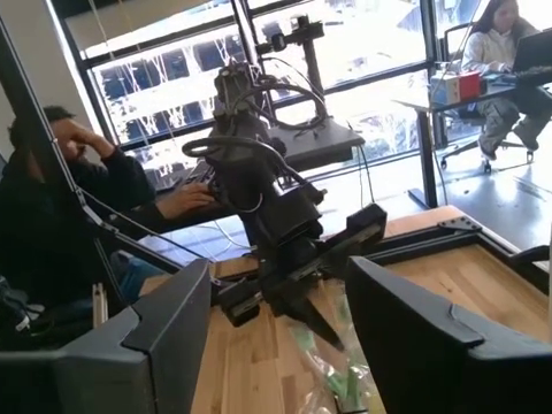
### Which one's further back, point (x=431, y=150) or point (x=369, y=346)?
Point (x=431, y=150).

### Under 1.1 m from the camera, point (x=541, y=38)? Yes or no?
No.

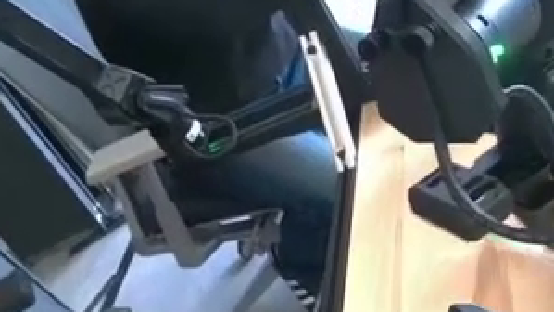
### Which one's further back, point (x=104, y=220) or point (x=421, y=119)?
Point (x=104, y=220).

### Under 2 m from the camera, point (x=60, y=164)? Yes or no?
No.

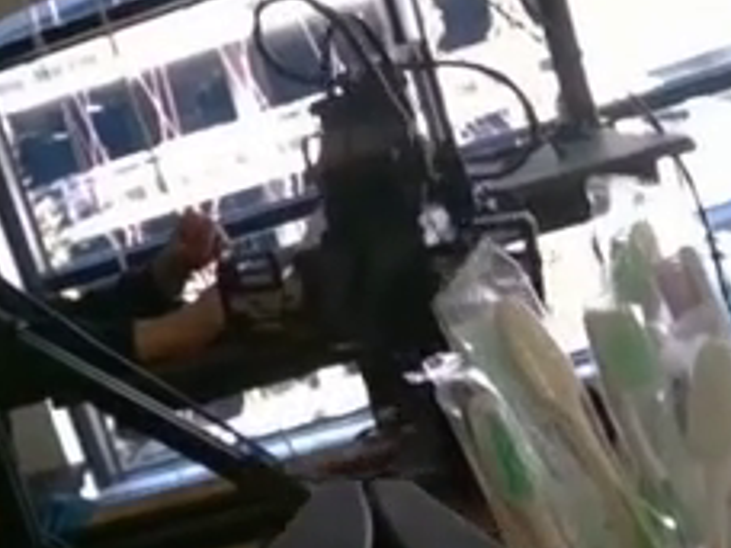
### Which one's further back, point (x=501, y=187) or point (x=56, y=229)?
Point (x=56, y=229).

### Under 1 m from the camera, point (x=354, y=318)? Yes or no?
Yes.

